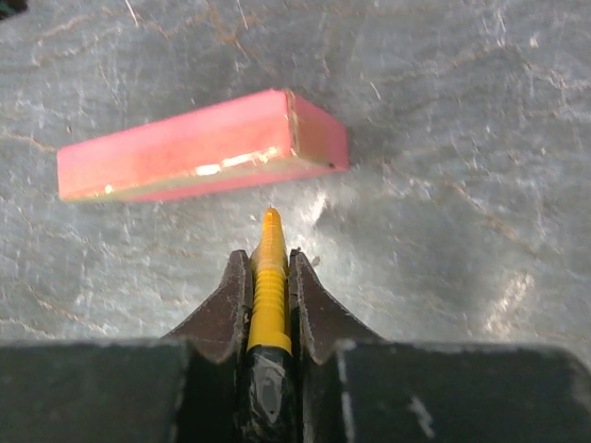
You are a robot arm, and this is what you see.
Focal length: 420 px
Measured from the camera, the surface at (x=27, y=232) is 32.9 cm away.
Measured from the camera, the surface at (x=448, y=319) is 21.3 cm away.
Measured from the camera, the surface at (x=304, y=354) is 7.8 cm away.
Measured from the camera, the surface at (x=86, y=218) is 30.4 cm away.
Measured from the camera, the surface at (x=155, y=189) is 20.3 cm away.
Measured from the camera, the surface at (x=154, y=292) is 28.1 cm away.
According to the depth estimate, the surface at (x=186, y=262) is 27.1 cm from the camera.
